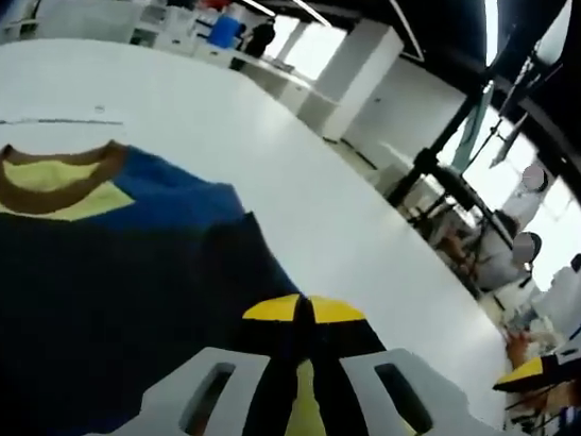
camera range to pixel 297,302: 10 centimetres
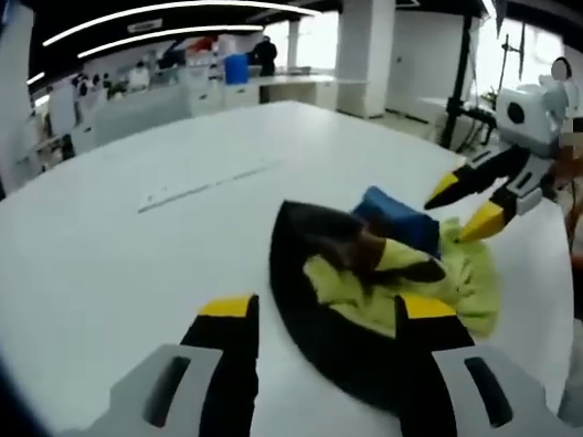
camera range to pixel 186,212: 32 centimetres
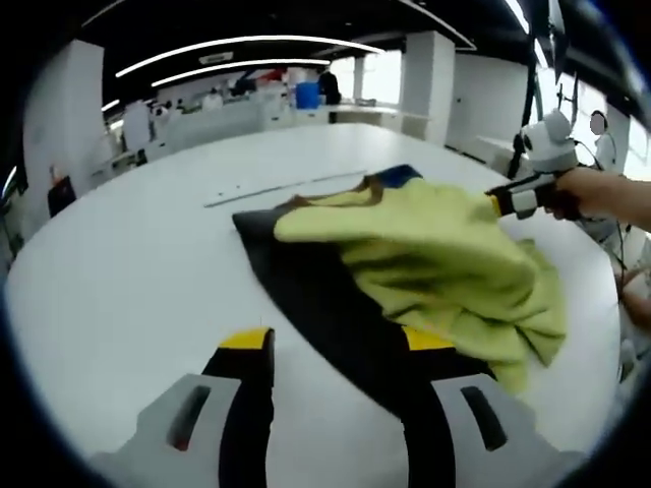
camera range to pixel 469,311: 13 centimetres
